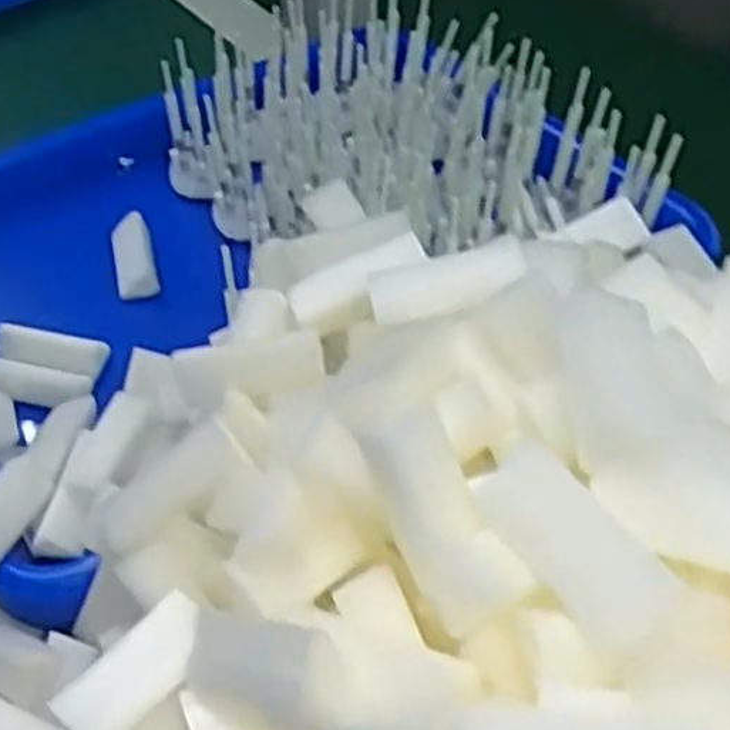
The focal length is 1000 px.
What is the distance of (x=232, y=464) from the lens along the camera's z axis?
283 mm

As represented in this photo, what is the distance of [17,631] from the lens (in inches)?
12.44

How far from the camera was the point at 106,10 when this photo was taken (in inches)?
27.24

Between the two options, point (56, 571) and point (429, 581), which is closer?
point (429, 581)

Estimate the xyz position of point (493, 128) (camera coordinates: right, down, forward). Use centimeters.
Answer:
(5.6, -11.0, 48.1)

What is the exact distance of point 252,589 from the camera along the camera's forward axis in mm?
257

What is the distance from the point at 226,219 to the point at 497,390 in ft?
0.832

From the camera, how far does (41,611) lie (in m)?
0.322

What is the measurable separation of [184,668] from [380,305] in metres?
0.122

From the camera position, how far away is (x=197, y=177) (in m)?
0.499

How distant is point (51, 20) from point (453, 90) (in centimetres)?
34.3

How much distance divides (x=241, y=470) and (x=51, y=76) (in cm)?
49.1

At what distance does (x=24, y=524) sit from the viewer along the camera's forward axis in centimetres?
33.5

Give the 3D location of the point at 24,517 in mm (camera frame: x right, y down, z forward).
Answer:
(-119, 54, 335)

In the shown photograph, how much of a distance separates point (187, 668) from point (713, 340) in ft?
0.562

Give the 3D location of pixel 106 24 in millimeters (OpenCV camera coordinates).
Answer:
(-183, -240, 678)

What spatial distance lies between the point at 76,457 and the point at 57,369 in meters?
0.066

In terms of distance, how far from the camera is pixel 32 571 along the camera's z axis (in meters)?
0.326

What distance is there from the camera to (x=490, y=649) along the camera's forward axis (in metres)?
0.237
